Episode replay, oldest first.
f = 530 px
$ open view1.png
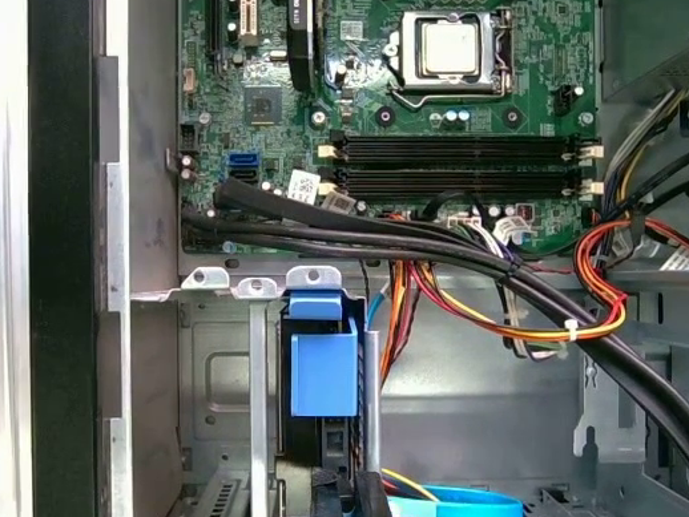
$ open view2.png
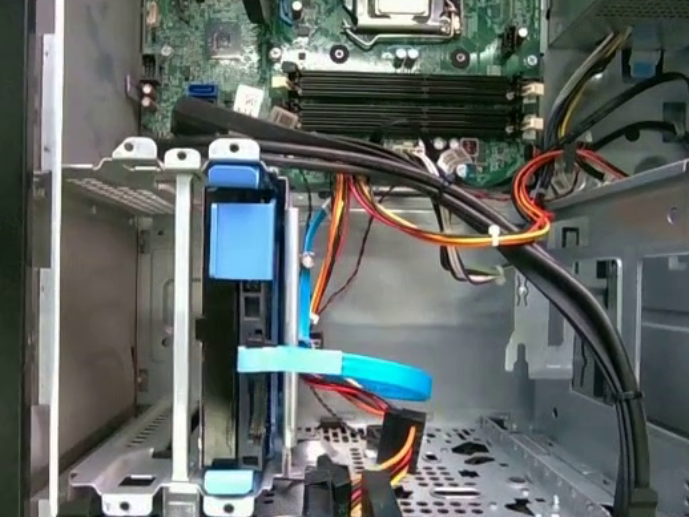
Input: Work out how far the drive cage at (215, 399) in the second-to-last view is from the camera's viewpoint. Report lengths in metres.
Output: 0.313
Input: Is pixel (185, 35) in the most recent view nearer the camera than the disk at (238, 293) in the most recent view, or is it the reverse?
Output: disk at (238, 293) in the most recent view
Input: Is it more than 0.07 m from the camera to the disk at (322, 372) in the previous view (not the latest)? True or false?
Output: true
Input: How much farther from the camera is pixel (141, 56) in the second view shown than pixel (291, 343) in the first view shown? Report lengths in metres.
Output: 0.147
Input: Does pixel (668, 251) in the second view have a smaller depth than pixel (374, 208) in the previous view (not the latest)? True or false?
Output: true
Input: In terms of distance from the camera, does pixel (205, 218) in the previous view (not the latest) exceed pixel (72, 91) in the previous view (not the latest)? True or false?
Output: true
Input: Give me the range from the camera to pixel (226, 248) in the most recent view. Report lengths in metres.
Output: 0.179
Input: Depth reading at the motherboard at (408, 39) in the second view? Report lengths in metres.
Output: 0.331
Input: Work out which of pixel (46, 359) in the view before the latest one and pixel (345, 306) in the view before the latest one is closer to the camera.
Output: pixel (46, 359) in the view before the latest one
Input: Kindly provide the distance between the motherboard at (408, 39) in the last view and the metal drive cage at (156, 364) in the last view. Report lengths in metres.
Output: 0.257
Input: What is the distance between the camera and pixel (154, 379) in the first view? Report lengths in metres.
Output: 0.261
